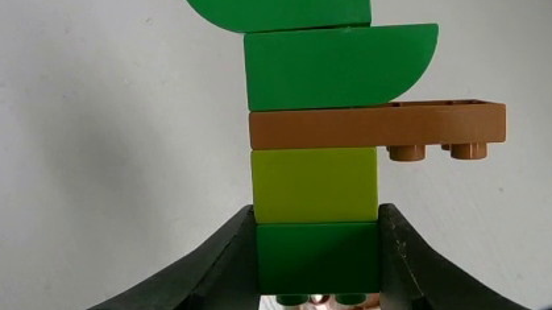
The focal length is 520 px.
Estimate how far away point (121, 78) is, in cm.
29.4
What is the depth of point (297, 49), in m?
0.126
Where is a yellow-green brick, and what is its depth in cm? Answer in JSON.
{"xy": [301, 185], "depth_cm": 13.1}
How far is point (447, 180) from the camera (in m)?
0.361
